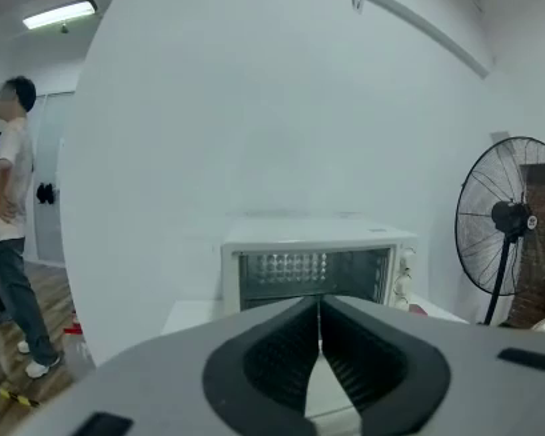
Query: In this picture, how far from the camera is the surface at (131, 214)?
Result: Looks like 57.1cm.
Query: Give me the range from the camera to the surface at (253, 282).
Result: Estimated at 62.2cm.
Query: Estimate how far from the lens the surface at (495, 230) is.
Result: Roughly 57.7cm from the viewpoint.
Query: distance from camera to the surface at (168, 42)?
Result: The surface at (168, 42) sits about 49.6cm away.
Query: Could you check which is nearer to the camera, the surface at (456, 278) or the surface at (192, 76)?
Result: It looks like the surface at (192, 76) is nearer.
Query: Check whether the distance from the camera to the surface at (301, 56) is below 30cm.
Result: No.
